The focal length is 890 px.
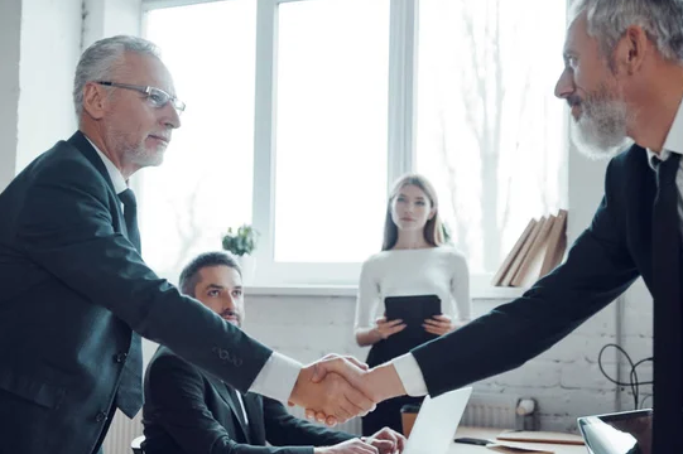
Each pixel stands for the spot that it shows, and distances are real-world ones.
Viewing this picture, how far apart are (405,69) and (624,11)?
2758 millimetres

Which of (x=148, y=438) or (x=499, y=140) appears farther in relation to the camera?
(x=499, y=140)

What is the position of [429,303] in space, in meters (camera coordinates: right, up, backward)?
(0.34, -0.29, -3.39)

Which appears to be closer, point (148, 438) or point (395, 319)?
point (148, 438)

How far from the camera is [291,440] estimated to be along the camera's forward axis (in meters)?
2.75

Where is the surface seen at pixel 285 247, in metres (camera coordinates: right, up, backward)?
(-0.29, -0.11, -4.72)

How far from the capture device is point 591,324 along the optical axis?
3696 millimetres

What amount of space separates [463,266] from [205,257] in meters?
1.35

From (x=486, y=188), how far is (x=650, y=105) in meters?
2.60

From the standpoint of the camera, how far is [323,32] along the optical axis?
4.71 m

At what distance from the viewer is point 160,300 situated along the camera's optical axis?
5.99ft

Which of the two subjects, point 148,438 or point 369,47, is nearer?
point 148,438

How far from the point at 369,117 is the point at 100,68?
2.57m

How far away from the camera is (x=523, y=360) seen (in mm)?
2024

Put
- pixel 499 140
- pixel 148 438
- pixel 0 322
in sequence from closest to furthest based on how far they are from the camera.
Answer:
pixel 0 322
pixel 148 438
pixel 499 140

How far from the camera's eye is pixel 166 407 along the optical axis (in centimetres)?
236

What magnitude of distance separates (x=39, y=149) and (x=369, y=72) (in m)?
1.73

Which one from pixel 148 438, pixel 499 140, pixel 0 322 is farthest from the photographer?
pixel 499 140

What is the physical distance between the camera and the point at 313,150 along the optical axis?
15.4 ft

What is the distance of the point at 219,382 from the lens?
2.52m

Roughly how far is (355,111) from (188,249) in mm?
1215

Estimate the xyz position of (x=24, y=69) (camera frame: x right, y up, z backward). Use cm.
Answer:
(-159, 79, -450)

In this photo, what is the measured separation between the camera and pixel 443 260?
12.2ft
